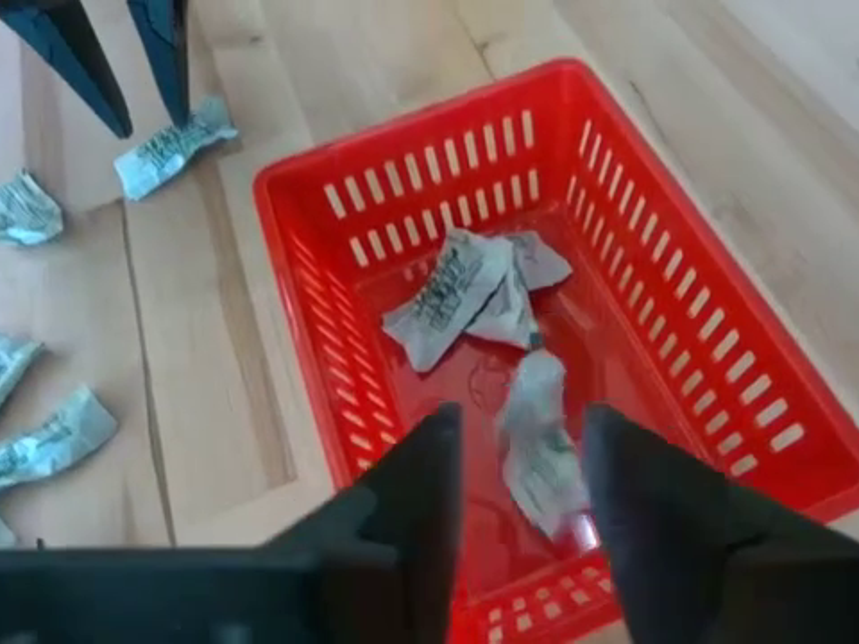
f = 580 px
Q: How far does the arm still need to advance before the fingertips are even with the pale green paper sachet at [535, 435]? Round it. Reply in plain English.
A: The pale green paper sachet at [535, 435] is 6 cm ahead.
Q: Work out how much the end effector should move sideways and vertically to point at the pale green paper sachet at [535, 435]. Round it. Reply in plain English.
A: 1 cm right and 4 cm down.
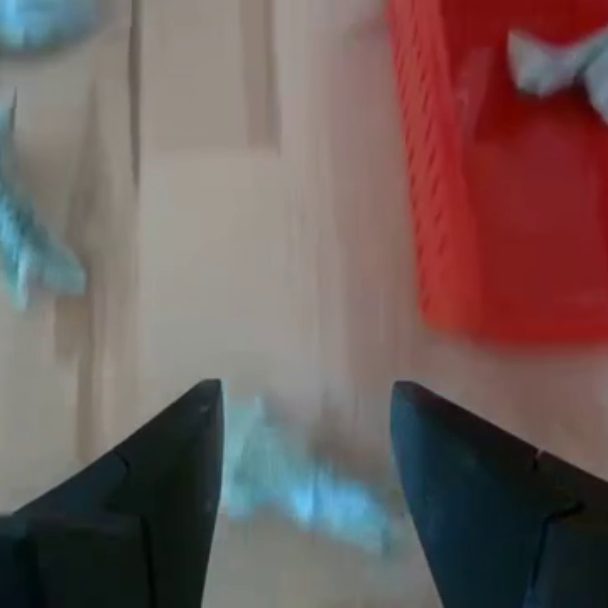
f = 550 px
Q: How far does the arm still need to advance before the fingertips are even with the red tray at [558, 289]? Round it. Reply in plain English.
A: The red tray at [558, 289] is 5 cm ahead.
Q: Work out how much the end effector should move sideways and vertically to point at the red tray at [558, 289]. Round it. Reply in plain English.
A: 8 cm right and 1 cm up.
